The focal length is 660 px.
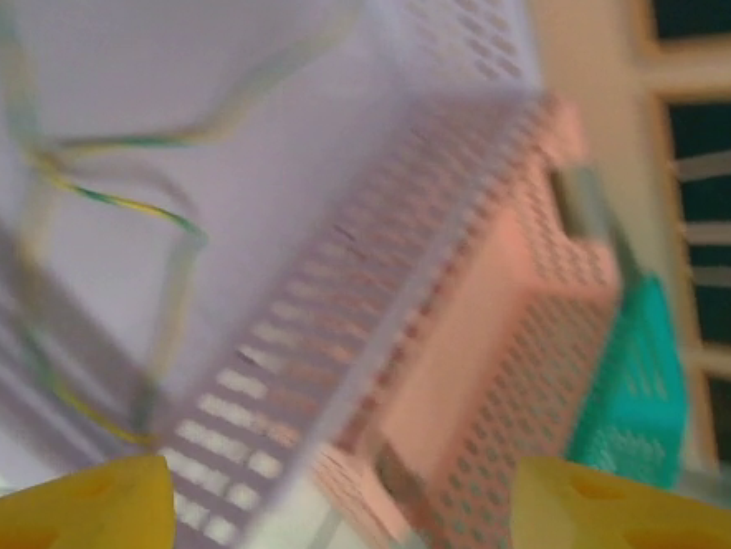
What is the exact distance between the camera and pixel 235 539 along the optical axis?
241 millimetres

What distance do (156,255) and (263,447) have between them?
0.096 metres

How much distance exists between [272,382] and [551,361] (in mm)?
302

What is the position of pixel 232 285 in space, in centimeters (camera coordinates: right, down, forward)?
(-6.7, 0.5, 32.5)

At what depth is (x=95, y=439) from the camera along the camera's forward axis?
0.906ft

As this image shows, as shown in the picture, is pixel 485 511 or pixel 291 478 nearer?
pixel 291 478

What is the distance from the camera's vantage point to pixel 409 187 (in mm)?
370

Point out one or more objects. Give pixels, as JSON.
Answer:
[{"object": "green-and-yellow cable", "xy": [121, 204]}]

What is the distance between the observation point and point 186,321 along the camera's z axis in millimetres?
306

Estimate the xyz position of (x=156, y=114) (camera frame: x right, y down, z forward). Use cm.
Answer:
(-9.1, -6.9, 27.8)

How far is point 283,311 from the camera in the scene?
1.086 feet

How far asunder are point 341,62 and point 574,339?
30.3cm

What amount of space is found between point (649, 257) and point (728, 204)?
100 millimetres

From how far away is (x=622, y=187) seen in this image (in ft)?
1.899

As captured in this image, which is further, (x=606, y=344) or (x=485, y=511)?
(x=606, y=344)

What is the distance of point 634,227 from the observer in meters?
0.607

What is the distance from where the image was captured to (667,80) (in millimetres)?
482

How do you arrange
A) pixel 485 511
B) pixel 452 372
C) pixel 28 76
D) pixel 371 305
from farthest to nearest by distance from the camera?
pixel 452 372, pixel 485 511, pixel 371 305, pixel 28 76
